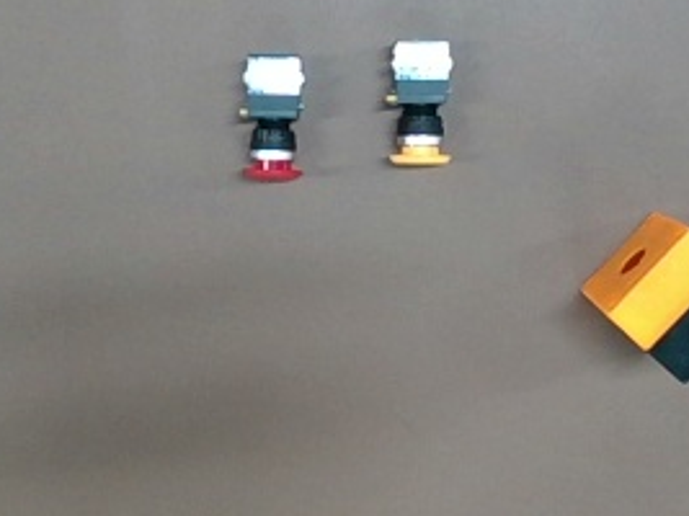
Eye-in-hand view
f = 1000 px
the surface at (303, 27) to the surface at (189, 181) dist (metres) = 0.124
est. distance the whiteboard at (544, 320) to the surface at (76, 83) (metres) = No whiteboard visible.
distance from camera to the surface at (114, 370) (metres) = 0.673
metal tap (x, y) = Not found.
